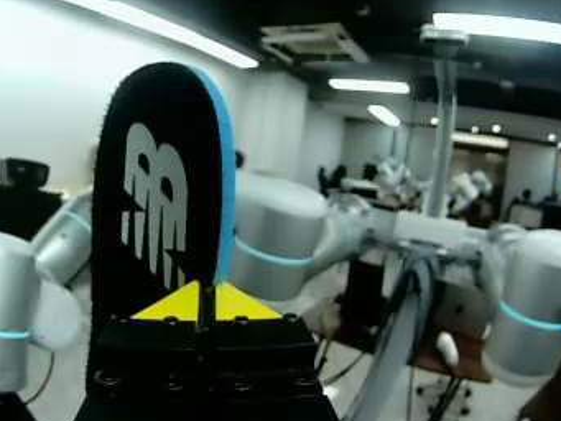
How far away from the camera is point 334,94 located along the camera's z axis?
20.524 ft

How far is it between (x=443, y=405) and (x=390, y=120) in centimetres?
585.3

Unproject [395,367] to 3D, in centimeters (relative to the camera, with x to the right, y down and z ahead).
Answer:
(33.0, 43.8, 85.7)

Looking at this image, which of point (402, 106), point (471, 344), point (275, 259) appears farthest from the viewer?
point (402, 106)

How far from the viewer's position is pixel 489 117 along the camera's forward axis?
5.967 meters

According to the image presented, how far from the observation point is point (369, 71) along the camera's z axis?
15.851ft

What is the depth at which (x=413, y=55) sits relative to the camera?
382.3 centimetres

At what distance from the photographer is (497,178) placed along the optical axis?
6076 mm

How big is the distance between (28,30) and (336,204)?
3105mm

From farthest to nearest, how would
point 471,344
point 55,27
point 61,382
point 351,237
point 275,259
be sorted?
point 55,27 → point 61,382 → point 471,344 → point 351,237 → point 275,259

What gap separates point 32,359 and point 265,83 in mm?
4741

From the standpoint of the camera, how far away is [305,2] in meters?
3.509

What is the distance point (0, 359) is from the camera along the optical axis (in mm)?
264

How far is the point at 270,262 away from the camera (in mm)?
478

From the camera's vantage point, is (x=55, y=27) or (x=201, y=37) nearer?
(x=55, y=27)

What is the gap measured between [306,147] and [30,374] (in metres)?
5.687

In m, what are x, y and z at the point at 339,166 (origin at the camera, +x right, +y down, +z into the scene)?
(1.206, -0.847, 6.931)

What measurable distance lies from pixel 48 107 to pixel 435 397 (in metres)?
3.827

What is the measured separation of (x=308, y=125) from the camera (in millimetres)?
6264

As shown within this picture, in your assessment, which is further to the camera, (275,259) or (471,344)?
(471,344)

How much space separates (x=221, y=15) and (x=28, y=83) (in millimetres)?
2478

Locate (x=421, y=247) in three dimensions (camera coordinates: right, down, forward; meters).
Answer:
(0.327, 0.093, 0.754)

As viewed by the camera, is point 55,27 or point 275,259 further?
point 55,27
